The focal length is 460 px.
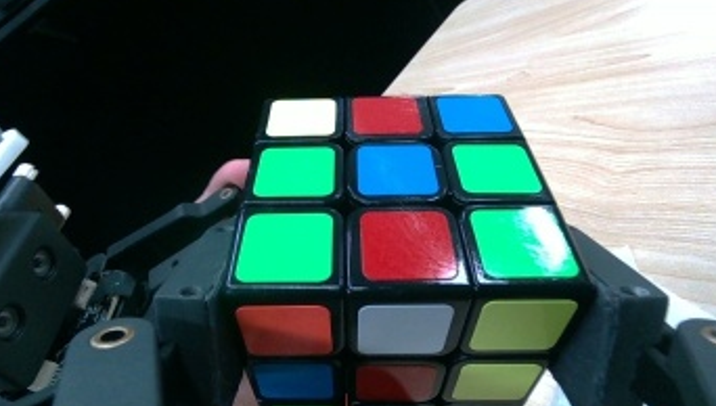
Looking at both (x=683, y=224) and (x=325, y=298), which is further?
(x=683, y=224)

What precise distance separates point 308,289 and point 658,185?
0.767 ft

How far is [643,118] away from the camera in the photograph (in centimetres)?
27.3

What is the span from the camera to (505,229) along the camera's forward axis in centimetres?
7.6

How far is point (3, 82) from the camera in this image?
2.750 feet

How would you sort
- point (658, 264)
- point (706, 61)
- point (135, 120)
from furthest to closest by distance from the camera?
point (135, 120) > point (706, 61) > point (658, 264)

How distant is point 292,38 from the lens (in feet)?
3.634

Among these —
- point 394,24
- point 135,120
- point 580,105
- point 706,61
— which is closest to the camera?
point 706,61

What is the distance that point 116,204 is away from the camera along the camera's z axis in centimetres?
96.0

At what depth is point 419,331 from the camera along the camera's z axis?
0.073m

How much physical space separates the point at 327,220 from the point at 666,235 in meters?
0.202

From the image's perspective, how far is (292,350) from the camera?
76 mm

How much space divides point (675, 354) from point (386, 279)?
4.2 cm

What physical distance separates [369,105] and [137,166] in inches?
39.20

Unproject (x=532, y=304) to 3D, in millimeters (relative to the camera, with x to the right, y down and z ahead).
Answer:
(27, 16, 70)

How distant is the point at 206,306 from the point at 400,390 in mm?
42

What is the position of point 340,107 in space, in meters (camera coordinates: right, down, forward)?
(-0.004, -0.020, 0.099)

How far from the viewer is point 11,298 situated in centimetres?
10.8

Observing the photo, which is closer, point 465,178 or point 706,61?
point 465,178

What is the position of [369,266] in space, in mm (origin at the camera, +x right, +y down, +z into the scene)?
(2, 10, 70)

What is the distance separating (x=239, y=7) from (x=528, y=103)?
0.872 m

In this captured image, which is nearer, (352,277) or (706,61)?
(352,277)

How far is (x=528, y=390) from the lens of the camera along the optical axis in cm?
8.7
